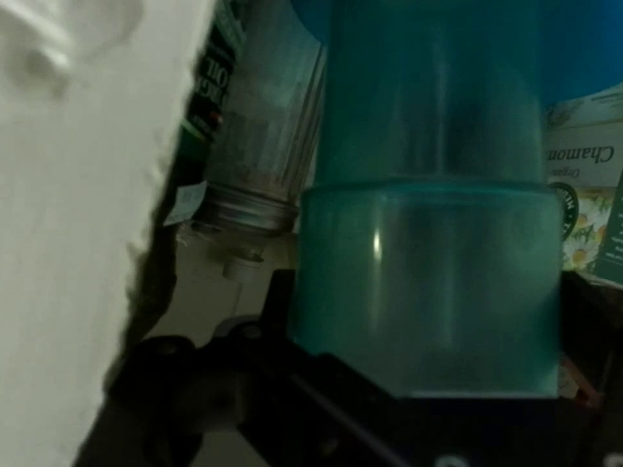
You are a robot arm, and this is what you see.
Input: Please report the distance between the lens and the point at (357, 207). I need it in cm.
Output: Maybe 13.0cm.
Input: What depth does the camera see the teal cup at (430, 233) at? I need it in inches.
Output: It's 5.0in away.
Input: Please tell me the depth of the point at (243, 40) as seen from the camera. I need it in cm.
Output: Around 17.9cm.
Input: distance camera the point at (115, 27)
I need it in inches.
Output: 3.3in.
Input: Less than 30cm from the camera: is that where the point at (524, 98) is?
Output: Yep
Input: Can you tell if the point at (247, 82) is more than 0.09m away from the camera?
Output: Yep
